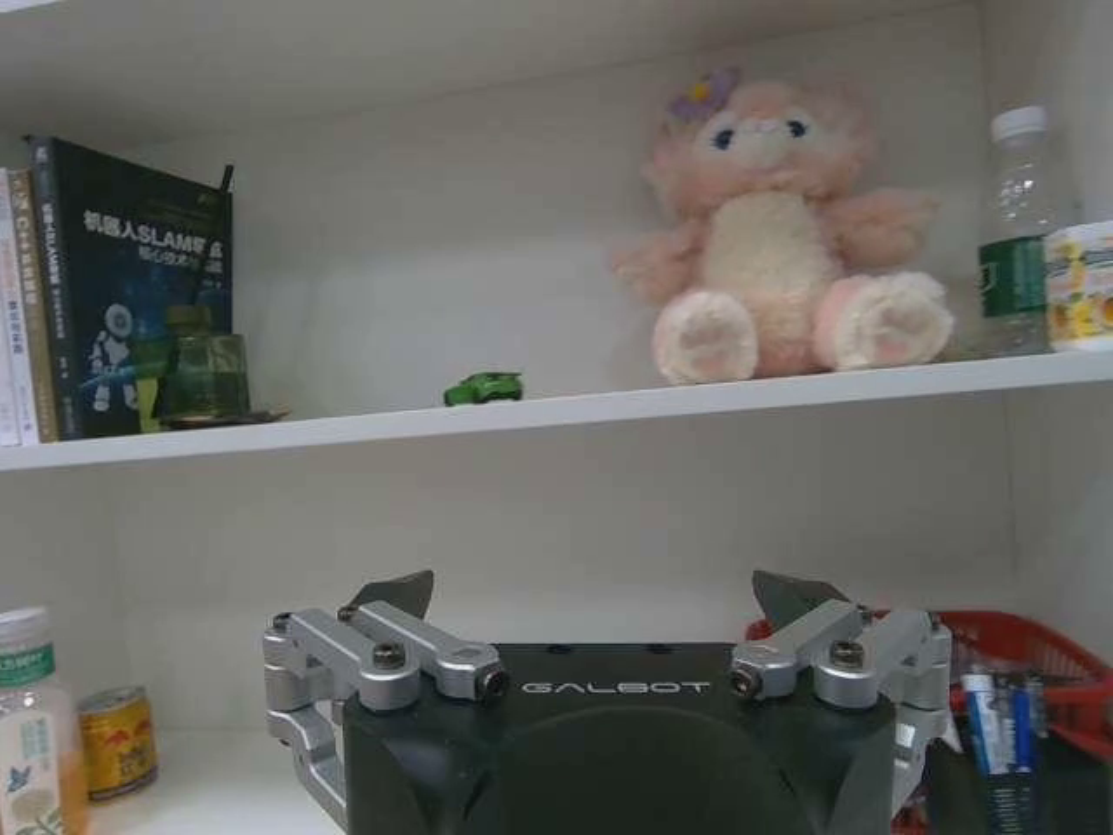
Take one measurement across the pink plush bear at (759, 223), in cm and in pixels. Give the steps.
Physical size ~ 20.4 cm
Edge pixels: (663, 232), (934, 207)
Apparent size = sqrt((934 - 663)**2 + (232 - 207)**2) = 272 px
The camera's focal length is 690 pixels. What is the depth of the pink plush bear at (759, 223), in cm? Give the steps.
Depth = focal length * physical size / apparent size = 690 * 20.4 / 272 = 51.7 cm
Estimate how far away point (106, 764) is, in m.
0.641
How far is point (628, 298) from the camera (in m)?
0.676
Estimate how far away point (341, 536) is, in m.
0.746
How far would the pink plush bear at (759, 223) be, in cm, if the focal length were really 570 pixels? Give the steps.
Depth = focal length * physical size / apparent size = 570 * 20.4 / 272 = 42.8 cm
